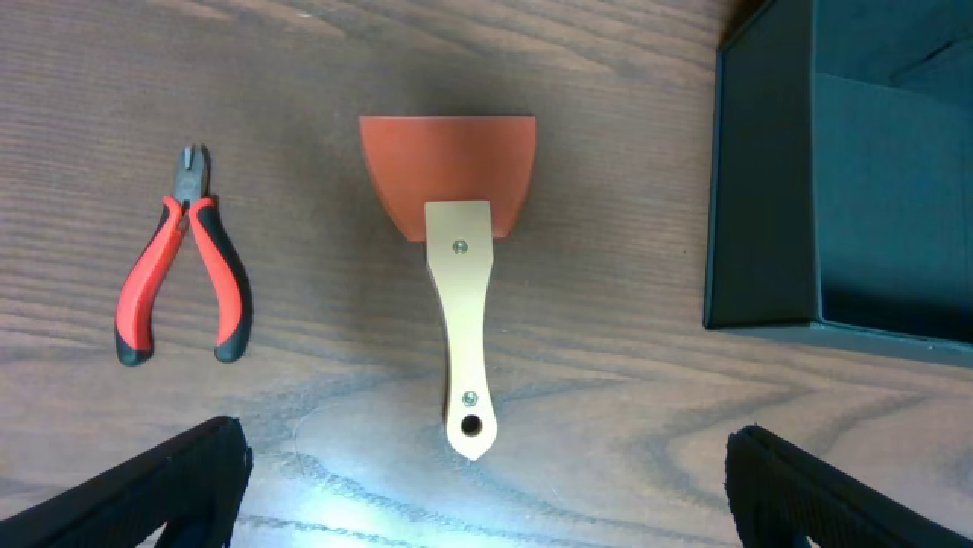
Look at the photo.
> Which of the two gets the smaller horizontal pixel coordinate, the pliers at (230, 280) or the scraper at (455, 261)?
the pliers
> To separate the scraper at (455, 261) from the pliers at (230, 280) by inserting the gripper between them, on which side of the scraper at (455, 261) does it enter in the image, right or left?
left
